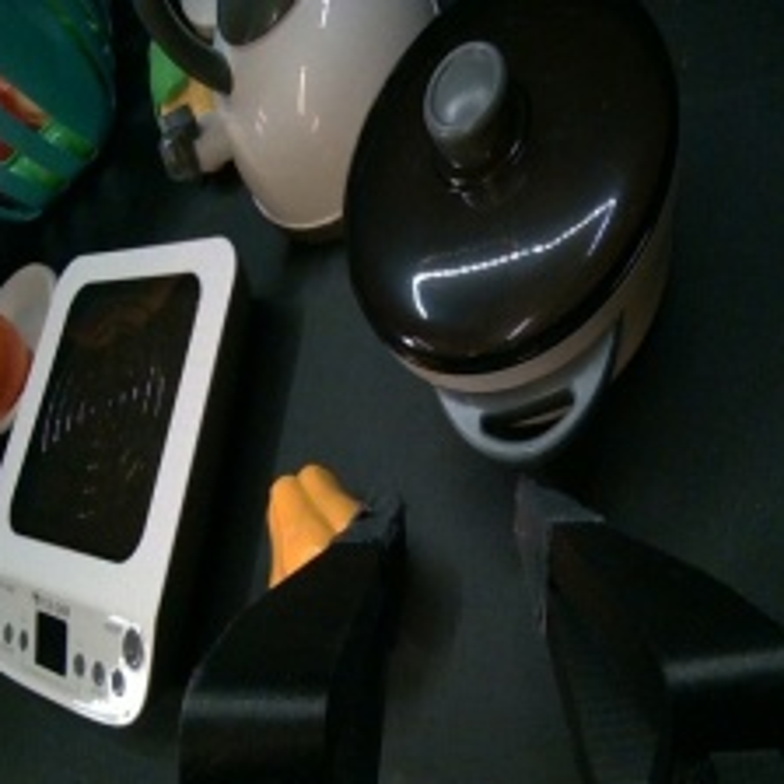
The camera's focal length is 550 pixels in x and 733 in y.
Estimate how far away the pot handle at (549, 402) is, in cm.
16.5
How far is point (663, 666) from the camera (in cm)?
7.3
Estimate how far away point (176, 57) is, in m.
0.245
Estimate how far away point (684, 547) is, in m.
0.186
